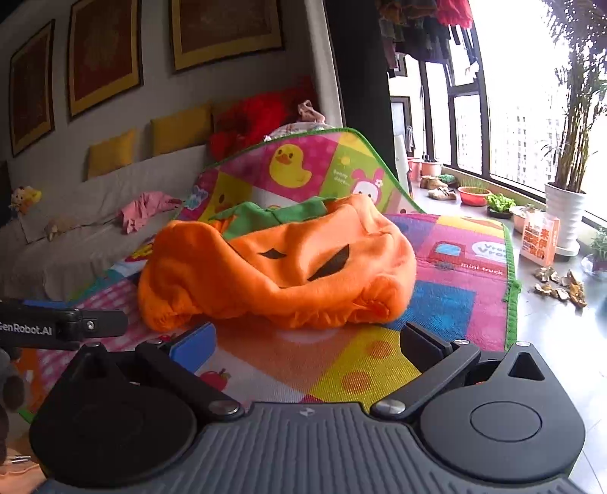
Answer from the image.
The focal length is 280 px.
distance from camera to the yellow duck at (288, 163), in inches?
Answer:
About 28.9 inches.
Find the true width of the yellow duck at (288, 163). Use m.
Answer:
0.097 metres or so.
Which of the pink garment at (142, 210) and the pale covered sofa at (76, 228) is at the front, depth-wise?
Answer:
The pink garment is closer to the camera.
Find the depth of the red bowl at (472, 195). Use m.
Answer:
Close to 2.140 metres.
